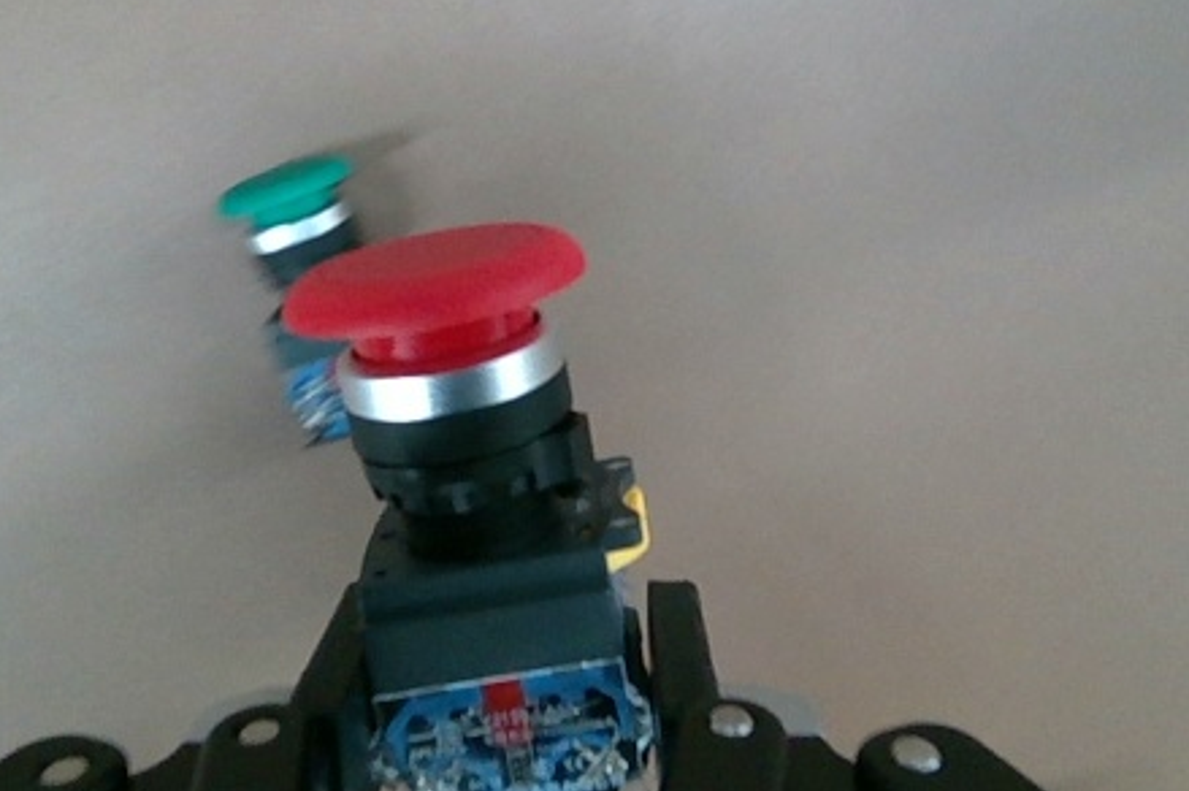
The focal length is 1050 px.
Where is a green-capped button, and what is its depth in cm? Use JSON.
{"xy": [291, 193], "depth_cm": 28.5}
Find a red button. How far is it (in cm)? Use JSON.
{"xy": [440, 302], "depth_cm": 12.6}
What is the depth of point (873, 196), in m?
0.32
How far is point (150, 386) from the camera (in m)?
0.33
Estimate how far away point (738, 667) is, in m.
0.35
